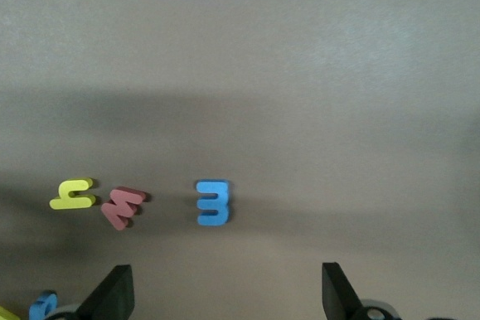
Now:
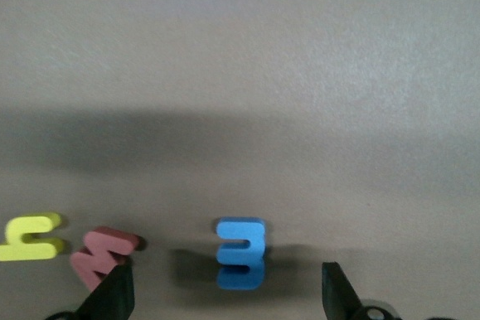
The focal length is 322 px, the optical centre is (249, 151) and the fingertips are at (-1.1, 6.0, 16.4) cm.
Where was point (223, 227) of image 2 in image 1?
[200, 185]
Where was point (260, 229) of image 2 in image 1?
[225, 186]
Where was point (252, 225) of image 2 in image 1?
[220, 183]
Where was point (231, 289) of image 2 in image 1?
[207, 225]
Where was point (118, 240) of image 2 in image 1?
[132, 195]
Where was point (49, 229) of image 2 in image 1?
[86, 188]
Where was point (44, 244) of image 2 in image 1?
[83, 198]
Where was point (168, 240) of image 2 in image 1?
[166, 193]
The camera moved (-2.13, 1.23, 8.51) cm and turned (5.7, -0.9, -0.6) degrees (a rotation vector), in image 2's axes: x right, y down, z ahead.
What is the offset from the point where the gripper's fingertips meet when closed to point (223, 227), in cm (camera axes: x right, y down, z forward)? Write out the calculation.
Same point in image 1: (200, 185)
Lens distortion: small
Without the rotation = (200, 185) rotated by (-5.7, 0.9, 0.6) degrees = (204, 217)
Shift in x = 204 - 223 = -19 px
Pixels from centre = 204 - 249 = -45 px
Depth = (focal length * move right - pixels from centre * move ahead) / shift = (322 * (-2.13) - (-45) * 8.51) / (-19) = (-685.86 - (-382.95)) / (-19) = -302.91 / (-19) = 15.9 cm
Right of the camera = (x - centre x) * depth / focal length = (223 - 249) * 15.9 / 322 = -1.3 cm
Down from the camera = (y - centre y) * depth / focal length = (227 - 151) * 15.9 / 322 = 3.8 cm
From the fingertips = (right, down, depth) - fingertips = (-1.3, 3.8, 15.9) - (-1.1, 6.0, 16.4) = (-0.2, -2.2, -0.5) cm
Is that point where the fingertips would close? no
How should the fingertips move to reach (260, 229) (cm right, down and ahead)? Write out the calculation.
Same point in image 1: (225, 186)
Lens distortion: small
Without the rotation = (225, 186) rotated by (-5.7, 0.9, 0.6) degrees = (229, 219)
Shift in x = 229 - 260 = -31 px
Pixels from centre = 229 - 249 = -20 px
Depth = (focal length * move right - pixels from centre * move ahead) / shift = (322 * (-2.13) - (-20) * 8.51) / (-31) = (-685.86 - (-170.2)) / (-31) = -515.66 / (-31) = 16.6 cm
Right of the camera = (x - centre x) * depth / focal length = (260 - 249) * 16.6 / 322 = 0.6 cm
Down from the camera = (y - centre y) * depth / focal length = (229 - 151) * 16.6 / 322 = 4.0 cm
From the fingertips = (right, down, depth) - fingertips = (0.6, 4.0, 16.6) - (-1.1, 6.0, 16.4) = (1.7, -2.0, 0.2) cm
Is that point where the fingertips would close? no
